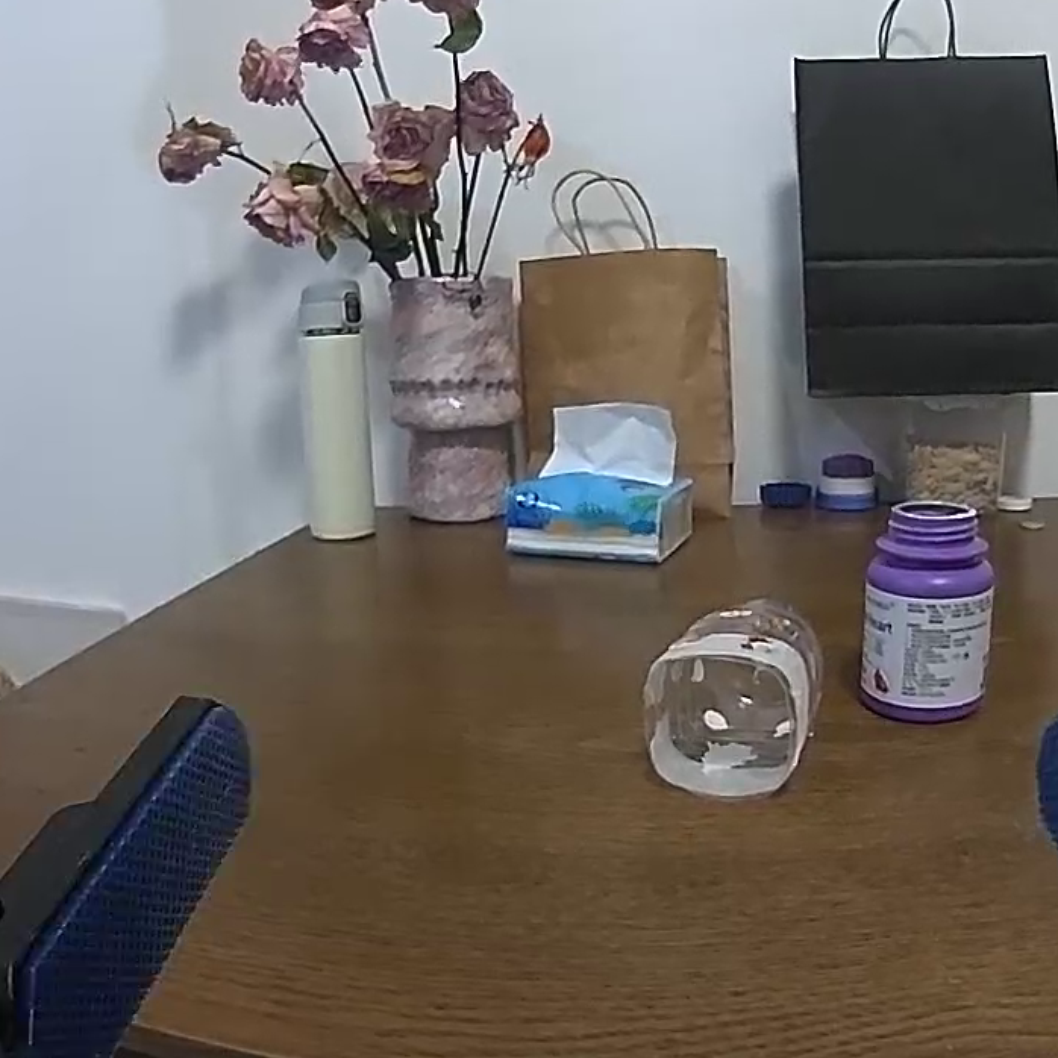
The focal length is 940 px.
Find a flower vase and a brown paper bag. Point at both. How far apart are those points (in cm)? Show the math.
Flower vase: at (458, 349), depth ~ 86.9 cm
Brown paper bag: at (610, 320), depth ~ 91.9 cm
Offset across the image ~ 14.5 cm
Depth offset = 91.9 - 86.9 = 5.0 cm
Total distance = sqrt(offset across the image**2 + depth offset**2) = sqrt(14.5**2 + 5.0**2) = 15.3 cm
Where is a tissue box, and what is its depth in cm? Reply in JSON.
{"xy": [558, 513], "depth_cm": 74.6}
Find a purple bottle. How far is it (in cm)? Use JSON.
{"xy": [929, 581], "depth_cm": 41.0}
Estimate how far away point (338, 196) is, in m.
0.837
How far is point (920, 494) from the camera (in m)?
0.874
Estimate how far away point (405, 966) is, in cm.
24.9
